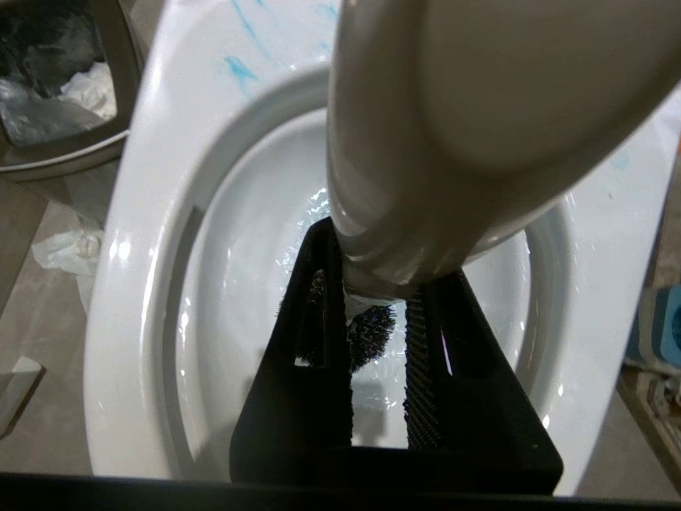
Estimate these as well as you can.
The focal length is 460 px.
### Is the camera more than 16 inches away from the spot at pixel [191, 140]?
No.

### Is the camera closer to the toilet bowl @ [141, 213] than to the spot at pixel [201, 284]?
Yes.

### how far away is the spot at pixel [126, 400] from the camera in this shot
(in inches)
11.2 inches.

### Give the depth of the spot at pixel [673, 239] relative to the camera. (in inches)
28.2 inches.

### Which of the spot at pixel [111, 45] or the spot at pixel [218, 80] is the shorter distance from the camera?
The spot at pixel [218, 80].

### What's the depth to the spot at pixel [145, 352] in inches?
11.5 inches.

